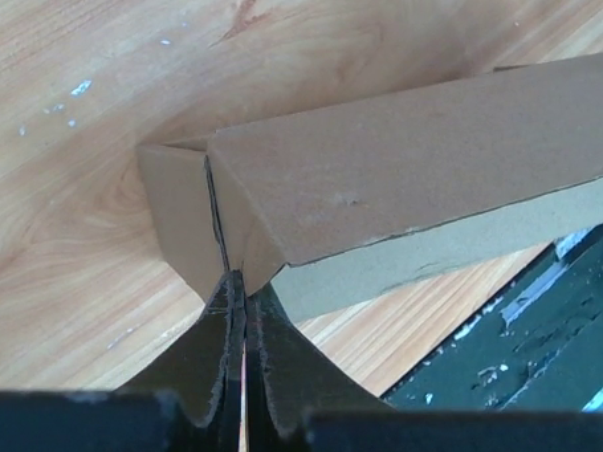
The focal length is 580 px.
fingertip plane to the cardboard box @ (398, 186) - 0.02 meters
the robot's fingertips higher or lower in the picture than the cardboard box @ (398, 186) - lower
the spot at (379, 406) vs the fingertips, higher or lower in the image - lower
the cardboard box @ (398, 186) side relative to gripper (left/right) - right
